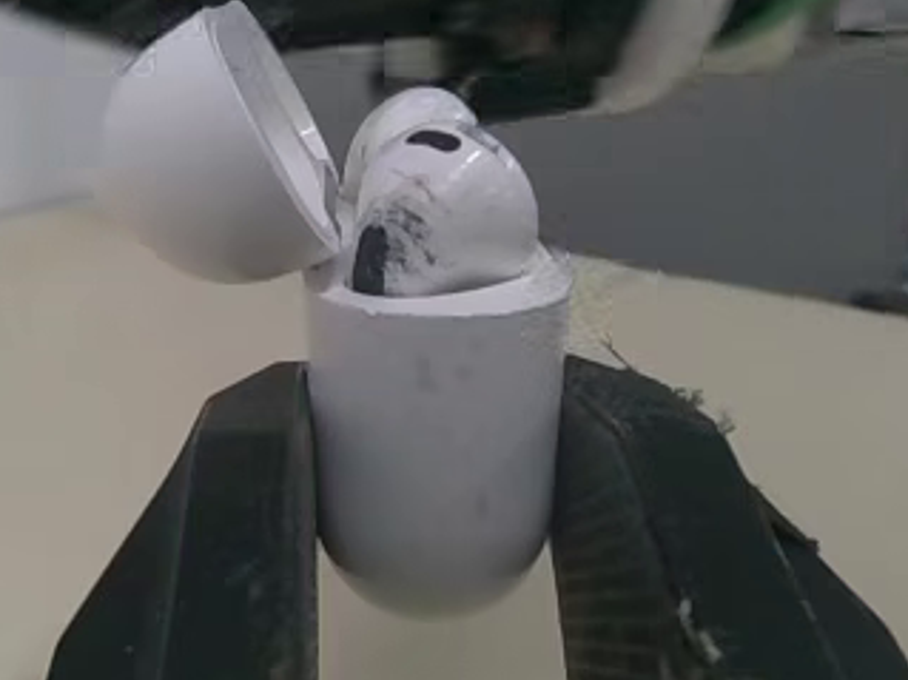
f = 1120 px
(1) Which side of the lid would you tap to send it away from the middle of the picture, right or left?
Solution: Right.
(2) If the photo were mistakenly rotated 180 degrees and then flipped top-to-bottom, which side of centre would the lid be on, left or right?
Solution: Right.
